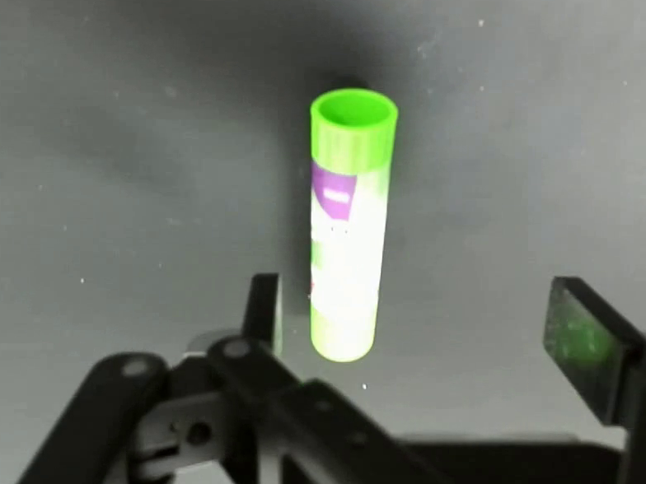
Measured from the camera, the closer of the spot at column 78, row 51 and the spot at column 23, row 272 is the spot at column 78, row 51.
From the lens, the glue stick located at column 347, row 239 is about 19.0cm away.
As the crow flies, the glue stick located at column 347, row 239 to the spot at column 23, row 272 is 12.5cm.
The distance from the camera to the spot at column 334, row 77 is 18.8cm.
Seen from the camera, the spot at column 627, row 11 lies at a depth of 18.6cm.
